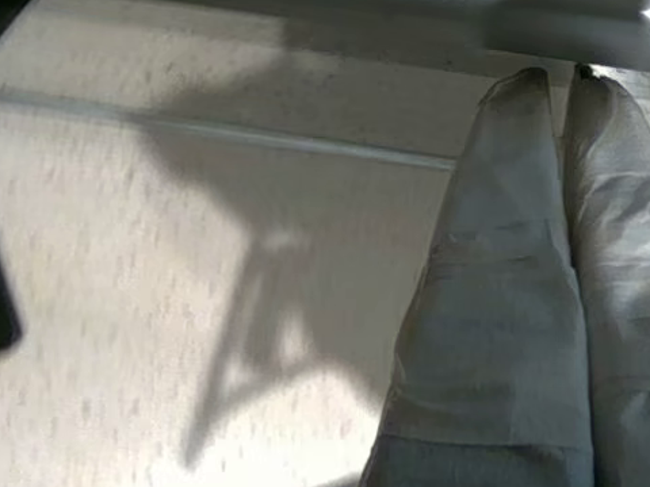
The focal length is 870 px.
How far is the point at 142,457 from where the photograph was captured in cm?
40.7

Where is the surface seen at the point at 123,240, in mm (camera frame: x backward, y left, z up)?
(-406, 87, 3)

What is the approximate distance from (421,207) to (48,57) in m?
0.180

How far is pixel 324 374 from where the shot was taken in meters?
0.391

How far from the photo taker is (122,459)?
40.9 centimetres

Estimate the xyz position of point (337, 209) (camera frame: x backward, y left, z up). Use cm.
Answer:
(-38.8, -0.6, 1.6)

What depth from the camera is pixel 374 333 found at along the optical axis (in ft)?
1.268

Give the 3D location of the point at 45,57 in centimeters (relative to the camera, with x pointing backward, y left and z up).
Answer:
(-40.7, 12.3, 8.4)

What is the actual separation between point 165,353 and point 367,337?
0.089 metres

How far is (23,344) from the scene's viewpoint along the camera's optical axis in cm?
41.6

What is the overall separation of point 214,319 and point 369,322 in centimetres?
6.8

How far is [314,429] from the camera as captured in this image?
39.2cm

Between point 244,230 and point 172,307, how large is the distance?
46 millimetres

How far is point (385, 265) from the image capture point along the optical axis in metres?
0.385

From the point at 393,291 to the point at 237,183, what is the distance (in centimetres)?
8.4

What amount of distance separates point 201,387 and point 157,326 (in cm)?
3.3

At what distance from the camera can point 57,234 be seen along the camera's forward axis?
412 millimetres

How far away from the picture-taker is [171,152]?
0.401m
